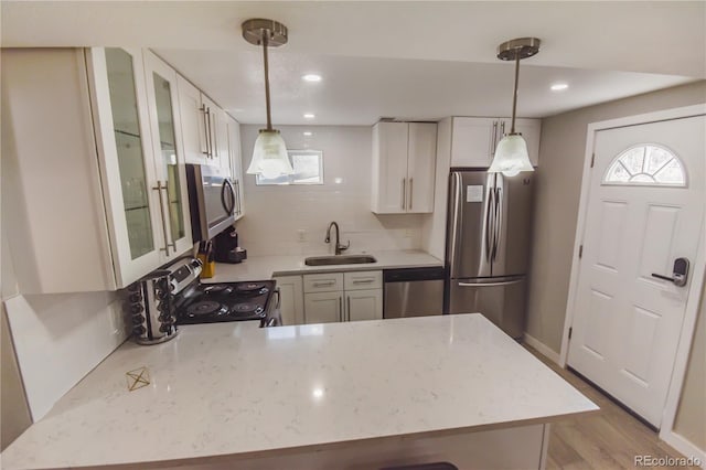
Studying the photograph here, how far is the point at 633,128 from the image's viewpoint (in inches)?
83.8

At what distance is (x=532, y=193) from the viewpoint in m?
2.92

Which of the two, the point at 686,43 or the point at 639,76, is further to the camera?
the point at 639,76

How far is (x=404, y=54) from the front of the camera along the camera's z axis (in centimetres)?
106

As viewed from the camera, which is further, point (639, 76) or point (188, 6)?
point (639, 76)

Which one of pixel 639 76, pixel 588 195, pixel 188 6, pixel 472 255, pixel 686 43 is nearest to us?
pixel 188 6

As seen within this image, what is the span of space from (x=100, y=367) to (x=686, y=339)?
309 centimetres

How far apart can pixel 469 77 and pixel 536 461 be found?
1.87 meters

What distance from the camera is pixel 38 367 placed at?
102 cm

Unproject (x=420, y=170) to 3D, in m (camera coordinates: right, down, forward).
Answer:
(0.69, -0.66, 3.17)

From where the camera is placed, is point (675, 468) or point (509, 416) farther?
point (675, 468)

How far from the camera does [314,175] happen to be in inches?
131

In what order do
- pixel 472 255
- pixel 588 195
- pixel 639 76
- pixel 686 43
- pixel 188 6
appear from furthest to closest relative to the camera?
pixel 472 255 > pixel 588 195 > pixel 639 76 > pixel 686 43 > pixel 188 6

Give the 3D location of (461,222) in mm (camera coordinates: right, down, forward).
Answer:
(1004, -117, 2857)

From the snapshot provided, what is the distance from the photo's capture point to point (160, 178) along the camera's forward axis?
1.35 metres

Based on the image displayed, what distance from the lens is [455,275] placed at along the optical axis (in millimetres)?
2951

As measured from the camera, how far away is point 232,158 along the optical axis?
2715mm

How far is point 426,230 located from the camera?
3.44 meters

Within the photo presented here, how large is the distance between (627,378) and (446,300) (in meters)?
1.39

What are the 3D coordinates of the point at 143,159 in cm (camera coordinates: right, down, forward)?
(-83, -30, 122)

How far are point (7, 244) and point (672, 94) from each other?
3.32m

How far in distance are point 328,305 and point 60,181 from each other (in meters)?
2.22

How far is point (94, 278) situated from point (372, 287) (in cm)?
220
